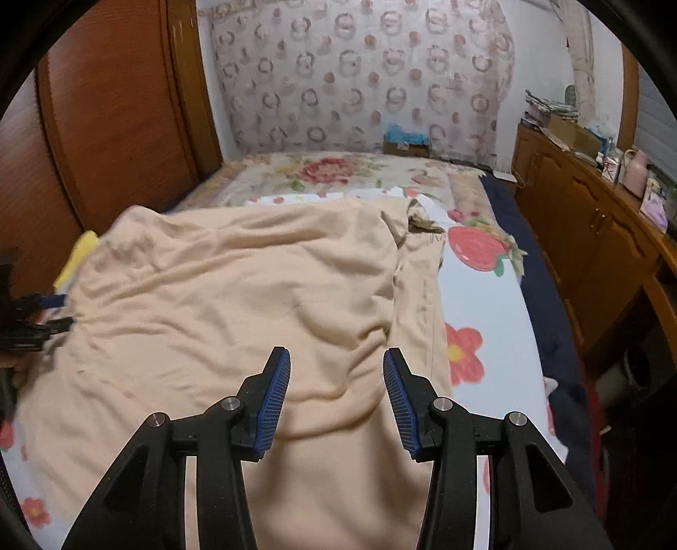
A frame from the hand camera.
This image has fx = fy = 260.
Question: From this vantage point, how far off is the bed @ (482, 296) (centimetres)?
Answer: Roughly 21.4 cm from the viewpoint.

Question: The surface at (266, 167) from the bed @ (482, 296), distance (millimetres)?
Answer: It comes to 1234 mm.

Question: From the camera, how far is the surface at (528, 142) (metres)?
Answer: It's 1.251 m away.

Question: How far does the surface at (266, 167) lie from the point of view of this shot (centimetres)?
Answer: The surface at (266, 167) sits about 117.3 cm away.

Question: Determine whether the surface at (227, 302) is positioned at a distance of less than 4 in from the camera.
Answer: no

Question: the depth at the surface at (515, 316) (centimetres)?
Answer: Maybe 19.6 cm.

